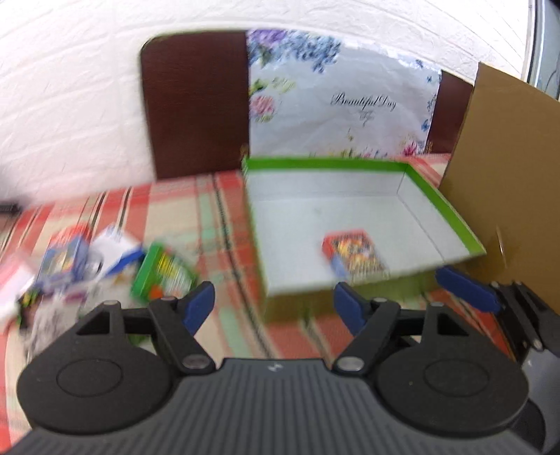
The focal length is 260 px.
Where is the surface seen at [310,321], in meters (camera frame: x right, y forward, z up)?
(0.036, 0.242, -0.092)

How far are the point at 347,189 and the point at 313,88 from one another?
0.183 metres

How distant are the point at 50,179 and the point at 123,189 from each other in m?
0.157

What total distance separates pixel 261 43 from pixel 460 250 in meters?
0.411

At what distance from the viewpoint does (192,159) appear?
41.6cm

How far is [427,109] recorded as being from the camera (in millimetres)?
507

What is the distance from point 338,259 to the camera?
0.283 meters

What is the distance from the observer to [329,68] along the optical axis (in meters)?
0.383

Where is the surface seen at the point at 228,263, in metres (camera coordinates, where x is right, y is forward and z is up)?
(-0.050, 0.290, -0.041)

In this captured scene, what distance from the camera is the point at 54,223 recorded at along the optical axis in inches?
12.27

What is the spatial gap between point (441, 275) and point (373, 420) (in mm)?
164

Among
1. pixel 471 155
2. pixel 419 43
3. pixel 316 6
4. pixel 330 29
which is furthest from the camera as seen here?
pixel 419 43

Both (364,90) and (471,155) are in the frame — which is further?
(364,90)

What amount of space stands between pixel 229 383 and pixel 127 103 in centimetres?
42.2

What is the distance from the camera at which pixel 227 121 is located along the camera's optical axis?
39.5 cm

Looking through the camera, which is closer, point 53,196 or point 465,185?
point 465,185

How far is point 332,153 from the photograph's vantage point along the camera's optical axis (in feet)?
1.645

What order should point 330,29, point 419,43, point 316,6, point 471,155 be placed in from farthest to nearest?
point 419,43, point 330,29, point 316,6, point 471,155

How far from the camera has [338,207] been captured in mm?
379

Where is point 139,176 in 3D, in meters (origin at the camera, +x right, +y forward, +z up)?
(-0.237, 0.415, 0.090)

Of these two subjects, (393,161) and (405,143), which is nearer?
(393,161)

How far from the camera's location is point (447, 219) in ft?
1.007

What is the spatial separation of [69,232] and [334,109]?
46.0 centimetres
